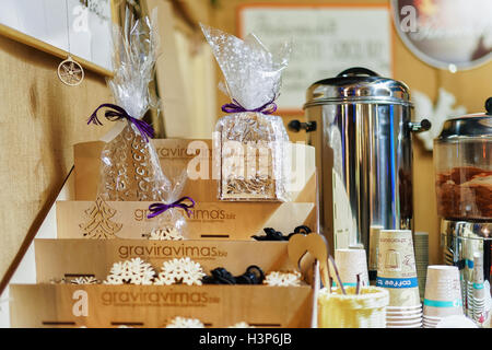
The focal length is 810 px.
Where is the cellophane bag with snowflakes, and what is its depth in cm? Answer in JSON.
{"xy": [128, 113], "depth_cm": 123.1}
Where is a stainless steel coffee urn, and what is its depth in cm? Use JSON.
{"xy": [361, 154], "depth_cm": 140.5}
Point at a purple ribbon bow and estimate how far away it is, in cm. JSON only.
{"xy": [123, 115], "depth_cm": 123.0}
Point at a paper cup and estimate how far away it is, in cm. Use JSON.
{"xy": [398, 267], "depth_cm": 120.0}
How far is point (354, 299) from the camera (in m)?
1.050
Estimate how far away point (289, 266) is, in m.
1.122
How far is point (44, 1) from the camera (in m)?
1.233
